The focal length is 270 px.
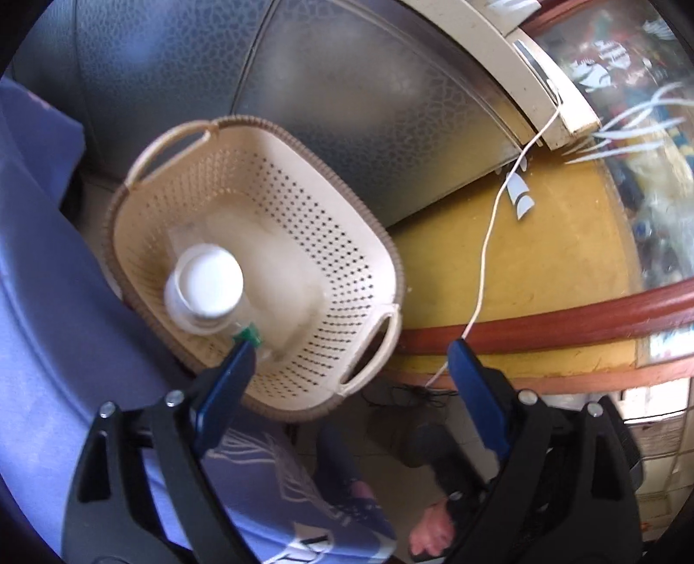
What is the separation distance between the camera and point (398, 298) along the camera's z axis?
0.29 metres

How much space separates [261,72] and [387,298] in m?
0.32

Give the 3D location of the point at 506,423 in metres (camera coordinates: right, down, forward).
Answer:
(0.048, 0.044, 0.063)

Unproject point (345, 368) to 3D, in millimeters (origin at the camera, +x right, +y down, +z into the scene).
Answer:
(-2, 87, 260)

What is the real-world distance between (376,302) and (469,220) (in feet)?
0.76

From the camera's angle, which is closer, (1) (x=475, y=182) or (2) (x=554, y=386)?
(2) (x=554, y=386)

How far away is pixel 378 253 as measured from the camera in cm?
30.7

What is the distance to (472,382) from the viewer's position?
0.09 meters

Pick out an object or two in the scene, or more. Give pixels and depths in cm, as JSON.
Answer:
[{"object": "cup", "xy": [203, 292], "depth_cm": 17.5}, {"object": "beige basket", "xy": [346, 225], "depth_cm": 31.1}]

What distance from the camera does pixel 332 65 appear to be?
23.3 cm

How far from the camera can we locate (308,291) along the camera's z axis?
14.98 inches

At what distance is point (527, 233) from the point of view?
300 millimetres

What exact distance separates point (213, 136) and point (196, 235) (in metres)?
0.13

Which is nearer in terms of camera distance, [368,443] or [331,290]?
[331,290]

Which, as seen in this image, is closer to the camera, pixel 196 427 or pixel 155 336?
pixel 196 427

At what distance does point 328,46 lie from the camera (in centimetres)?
20.8

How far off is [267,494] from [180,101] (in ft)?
1.60

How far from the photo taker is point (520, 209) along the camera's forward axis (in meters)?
0.31
